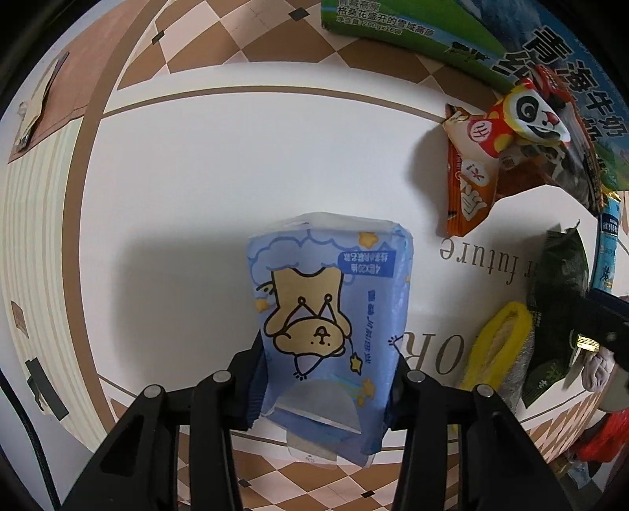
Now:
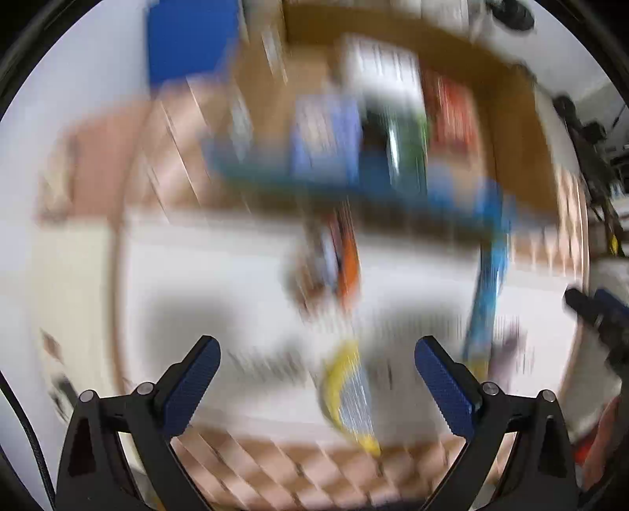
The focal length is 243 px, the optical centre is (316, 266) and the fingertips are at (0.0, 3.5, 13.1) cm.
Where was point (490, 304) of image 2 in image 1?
[611, 267]
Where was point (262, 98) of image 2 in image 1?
out of view
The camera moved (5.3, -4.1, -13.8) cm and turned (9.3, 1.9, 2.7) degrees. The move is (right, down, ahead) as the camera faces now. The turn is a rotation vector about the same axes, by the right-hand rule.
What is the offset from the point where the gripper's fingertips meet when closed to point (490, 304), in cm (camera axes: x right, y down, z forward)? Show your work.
In image 1: (611, 267)
Lens distortion: too large to triangulate
Depth ≈ 24.5 cm
Right of the camera ≈ 22.1 cm
Down from the camera ≈ 4.8 cm
From the fingertips = (right, down, depth) - fingertips = (22.1, 4.8, 24.5) - (0.0, 3.5, 13.1) = (22.1, 1.3, 11.4) cm
Would the fingertips close on that exact spot? no
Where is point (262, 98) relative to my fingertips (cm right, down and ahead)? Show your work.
In image 1: out of view, so can't triangulate
Depth ≈ 23.7 cm
Right of the camera ≈ -6.5 cm
Down from the camera ≈ -20.4 cm
From the fingertips = (right, down, depth) - fingertips = (-6.5, -20.4, 23.7) - (0.0, 3.5, 13.1) = (-6.5, -23.9, 10.6) cm
Would the fingertips close on that exact spot? no
